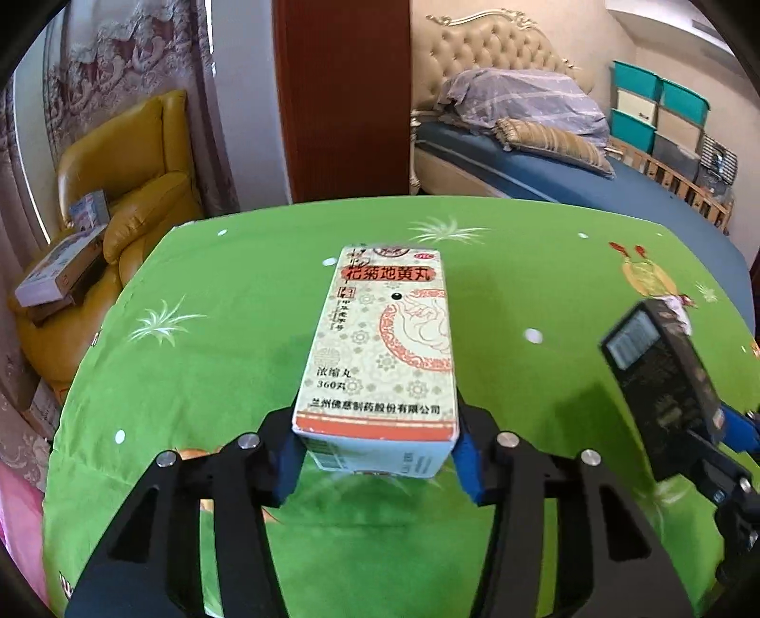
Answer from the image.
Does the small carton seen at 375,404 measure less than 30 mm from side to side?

No

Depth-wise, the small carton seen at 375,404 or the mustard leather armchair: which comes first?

It looks like the small carton is nearer.

